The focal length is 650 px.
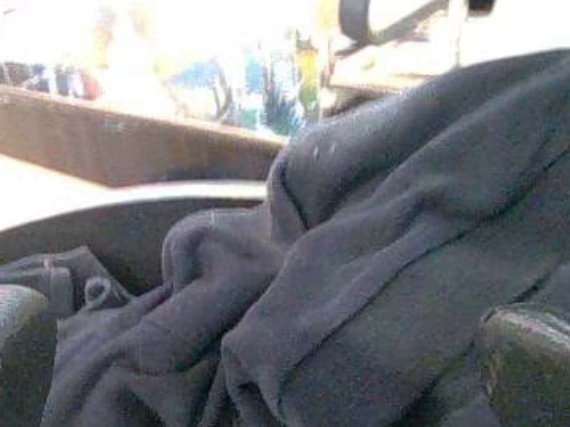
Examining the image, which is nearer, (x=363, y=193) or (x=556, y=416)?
(x=556, y=416)

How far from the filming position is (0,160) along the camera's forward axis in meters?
0.78

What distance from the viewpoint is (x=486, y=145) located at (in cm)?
16.3

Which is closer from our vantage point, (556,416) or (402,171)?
(556,416)

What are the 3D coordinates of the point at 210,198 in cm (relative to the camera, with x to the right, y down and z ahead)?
(-3.1, -0.6, 26.3)

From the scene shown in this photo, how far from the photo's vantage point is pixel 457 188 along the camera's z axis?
16.1 cm

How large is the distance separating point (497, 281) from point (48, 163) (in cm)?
66.5

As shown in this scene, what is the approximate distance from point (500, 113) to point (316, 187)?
5.5cm

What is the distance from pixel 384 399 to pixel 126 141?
538mm

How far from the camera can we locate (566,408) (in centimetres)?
8.6

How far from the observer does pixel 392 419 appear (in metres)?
0.14

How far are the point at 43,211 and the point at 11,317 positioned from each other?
18.6 cm

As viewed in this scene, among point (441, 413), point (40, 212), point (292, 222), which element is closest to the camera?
point (441, 413)

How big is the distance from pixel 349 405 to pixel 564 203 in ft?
0.22

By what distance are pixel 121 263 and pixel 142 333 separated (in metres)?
0.07

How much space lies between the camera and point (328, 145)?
198 mm

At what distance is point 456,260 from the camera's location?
155mm

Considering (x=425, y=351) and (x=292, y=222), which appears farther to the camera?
(x=292, y=222)

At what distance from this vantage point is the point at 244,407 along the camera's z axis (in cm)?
18.0

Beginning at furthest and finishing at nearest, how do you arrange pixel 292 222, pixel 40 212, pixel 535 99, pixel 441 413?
pixel 40 212 → pixel 292 222 → pixel 535 99 → pixel 441 413

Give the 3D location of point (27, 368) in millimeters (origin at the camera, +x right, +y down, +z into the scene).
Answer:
(-34, 20, 81)

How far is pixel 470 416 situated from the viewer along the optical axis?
0.12 m

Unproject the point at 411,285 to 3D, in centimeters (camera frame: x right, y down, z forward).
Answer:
(2.9, 1.7, 15.4)
